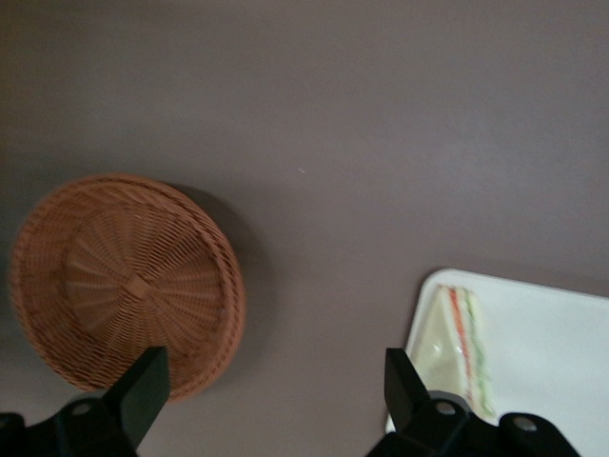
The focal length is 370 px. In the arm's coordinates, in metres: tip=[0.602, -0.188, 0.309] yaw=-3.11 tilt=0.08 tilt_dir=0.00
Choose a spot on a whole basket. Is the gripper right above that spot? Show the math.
Whole basket: pixel (125, 280)
Where the gripper would land: (314, 235)
Error right in the picture ≈ -0.246 m
Error up in the picture ≈ -0.058 m
Picture right, in the arm's axes = (cos(yaw), sin(yaw)) = (cos(-3.11), sin(-3.11)) = (-1.000, -0.032)
Picture up, in the arm's axes = (-sin(yaw), cos(yaw)) = (0.032, -1.000)
Move = error right * picture right + error up * picture up = -0.246 * (-1.000, -0.032) + (-0.058) * (0.032, -1.000) = (0.244, 0.066) m
Goal = tip + move = (0.602, -0.188) + (0.244, 0.066) = (0.846, -0.122) m
Distance to move = sqrt(0.244^2 + 0.066^2) = 0.253 m
Lined up (within 0.02 m)? 0.253 >= 0.02, so no
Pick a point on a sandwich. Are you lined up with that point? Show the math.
Sandwich: pixel (461, 353)
Where the gripper would land: (314, 235)
Error right in the picture ≈ 0.181 m
Error up in the picture ≈ -0.142 m
Picture right, in the arm's axes = (cos(yaw), sin(yaw)) = (cos(-3.11), sin(-3.11)) = (-1.000, -0.032)
Picture up, in the arm's axes = (-sin(yaw), cos(yaw)) = (0.032, -1.000)
Move = error right * picture right + error up * picture up = 0.181 * (-1.000, -0.032) + (-0.142) * (0.032, -1.000) = (-0.186, 0.136) m
Goal = tip + move = (0.602, -0.188) + (-0.186, 0.136) = (0.416, -0.052) m
Distance to move = sqrt((-0.186)^2 + 0.136^2) = 0.230 m
Lined up (within 0.02 m)? 0.230 >= 0.02, so no
